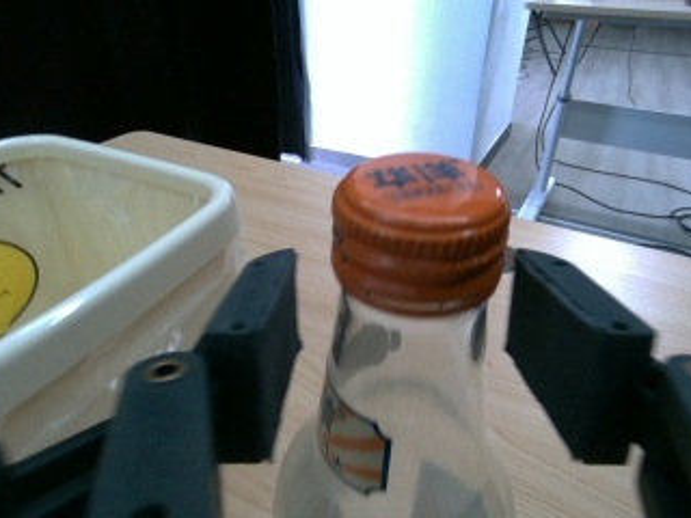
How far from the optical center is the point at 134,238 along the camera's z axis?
9.97 inches

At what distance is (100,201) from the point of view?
0.256 meters

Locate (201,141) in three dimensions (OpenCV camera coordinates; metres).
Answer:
(-0.522, -0.430, 1.735)

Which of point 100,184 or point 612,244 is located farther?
point 612,244

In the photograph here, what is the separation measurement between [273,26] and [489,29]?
69.7cm

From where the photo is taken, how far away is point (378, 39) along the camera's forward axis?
5.593 ft

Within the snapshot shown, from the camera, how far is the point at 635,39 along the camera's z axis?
11.157ft

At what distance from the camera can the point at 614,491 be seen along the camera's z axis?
0.786ft

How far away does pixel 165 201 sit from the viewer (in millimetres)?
230

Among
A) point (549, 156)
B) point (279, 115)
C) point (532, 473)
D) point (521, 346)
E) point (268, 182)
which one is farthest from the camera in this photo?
point (549, 156)

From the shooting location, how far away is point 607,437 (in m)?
0.072

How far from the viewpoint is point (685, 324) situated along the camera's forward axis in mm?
343

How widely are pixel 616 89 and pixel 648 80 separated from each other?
37.9 centimetres

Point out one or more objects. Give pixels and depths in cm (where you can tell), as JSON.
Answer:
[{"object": "orange screw cap", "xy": [422, 232], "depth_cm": 5.8}, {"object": "clear glass bottle", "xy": [394, 430]}]

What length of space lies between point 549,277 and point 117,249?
24.5 centimetres

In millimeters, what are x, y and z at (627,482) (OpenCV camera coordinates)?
(151, 119, 243)

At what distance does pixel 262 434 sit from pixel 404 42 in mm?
1794

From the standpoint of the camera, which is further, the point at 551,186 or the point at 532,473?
the point at 551,186
